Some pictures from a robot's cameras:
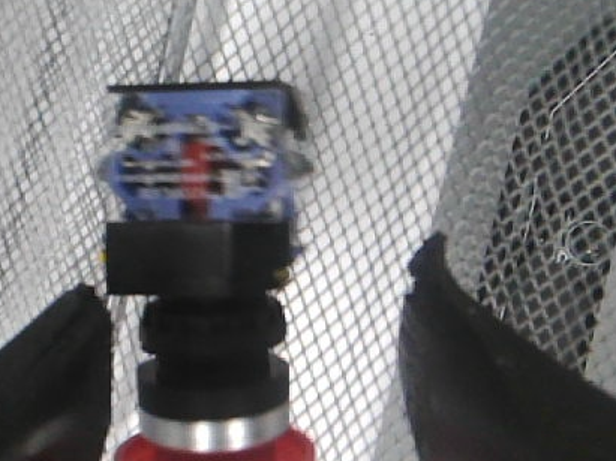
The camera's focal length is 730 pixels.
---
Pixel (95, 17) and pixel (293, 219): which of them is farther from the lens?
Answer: Pixel (95, 17) is further.
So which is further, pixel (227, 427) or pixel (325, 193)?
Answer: Pixel (325, 193) lies farther out.
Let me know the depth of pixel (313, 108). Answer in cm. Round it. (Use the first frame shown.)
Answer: Depth: 24 centimetres.
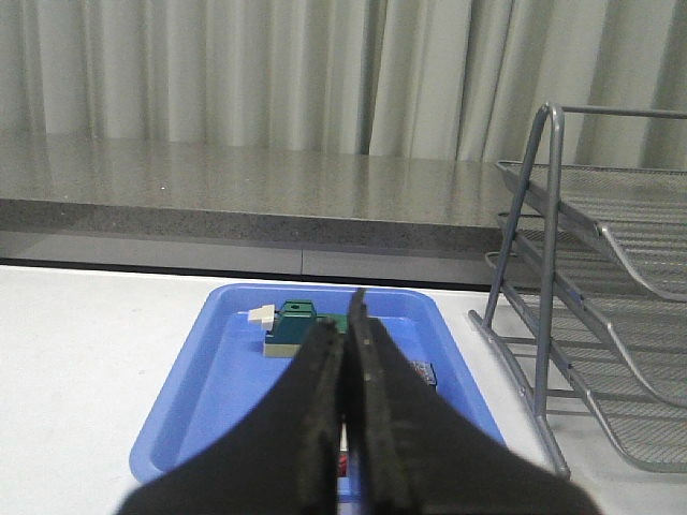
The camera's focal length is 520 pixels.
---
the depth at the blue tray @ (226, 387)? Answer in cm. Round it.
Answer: I'd say 48 centimetres.
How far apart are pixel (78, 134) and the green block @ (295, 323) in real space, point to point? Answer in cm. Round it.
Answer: I'd say 101 centimetres.
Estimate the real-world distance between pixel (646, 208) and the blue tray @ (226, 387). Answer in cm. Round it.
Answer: My estimate is 49 centimetres.
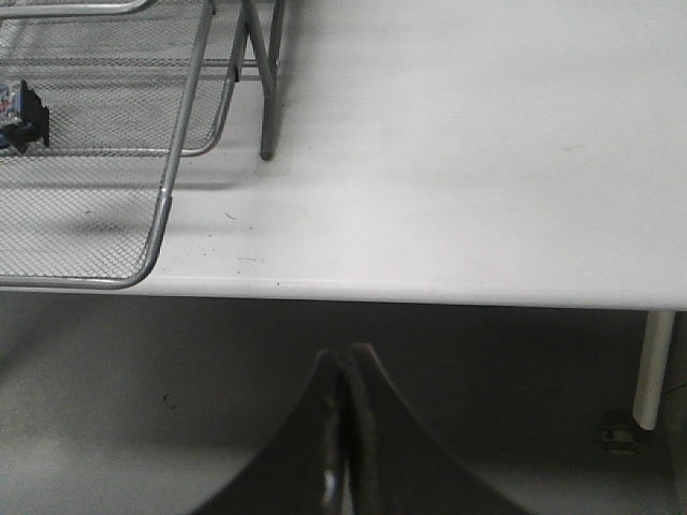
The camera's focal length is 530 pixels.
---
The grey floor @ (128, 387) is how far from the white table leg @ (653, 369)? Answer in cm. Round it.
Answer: approx 97 centimetres
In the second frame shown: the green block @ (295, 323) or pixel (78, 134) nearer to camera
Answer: The green block @ (295, 323), by the look of it.
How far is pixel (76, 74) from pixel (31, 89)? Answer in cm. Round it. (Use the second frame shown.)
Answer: Best guess: 11 centimetres.
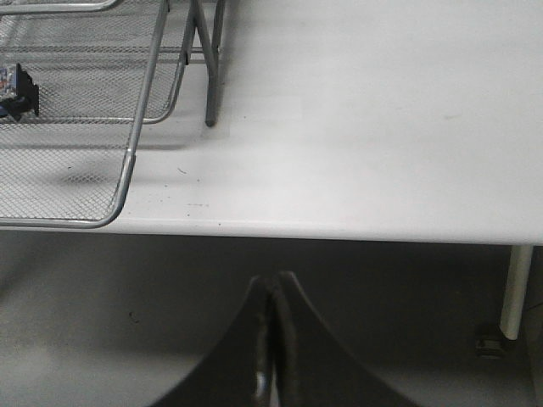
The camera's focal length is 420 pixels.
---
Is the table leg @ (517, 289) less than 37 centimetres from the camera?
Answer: no
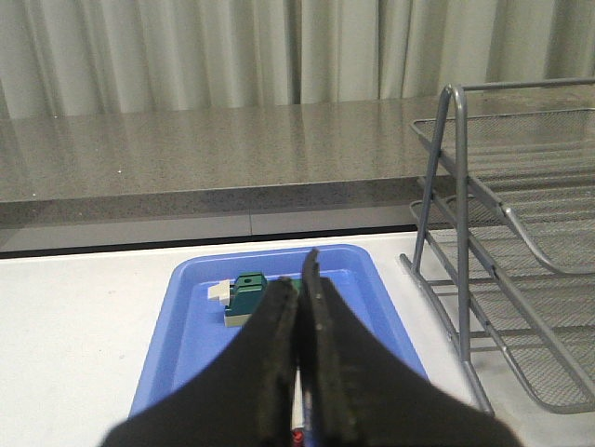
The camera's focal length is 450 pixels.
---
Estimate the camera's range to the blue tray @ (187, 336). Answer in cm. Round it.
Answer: About 52 centimetres.
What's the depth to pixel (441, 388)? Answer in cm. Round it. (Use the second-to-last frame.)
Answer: 90 centimetres or so.
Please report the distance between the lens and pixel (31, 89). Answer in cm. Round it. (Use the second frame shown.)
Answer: Roughly 124 centimetres.
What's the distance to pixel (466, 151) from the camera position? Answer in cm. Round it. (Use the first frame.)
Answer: About 25 centimetres.
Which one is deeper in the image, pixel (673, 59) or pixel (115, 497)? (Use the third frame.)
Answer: pixel (115, 497)
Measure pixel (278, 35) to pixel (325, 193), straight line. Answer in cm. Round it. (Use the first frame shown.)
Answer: Around 6 centimetres, point to point.
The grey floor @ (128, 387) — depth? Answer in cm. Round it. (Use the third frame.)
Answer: 112 centimetres.
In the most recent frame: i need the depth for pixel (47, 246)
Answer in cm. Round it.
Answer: Pixel (47, 246) sits about 72 centimetres away.
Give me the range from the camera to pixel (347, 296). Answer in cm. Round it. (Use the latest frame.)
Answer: It's 58 centimetres away.
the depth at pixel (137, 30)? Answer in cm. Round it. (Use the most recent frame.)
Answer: 118 centimetres.
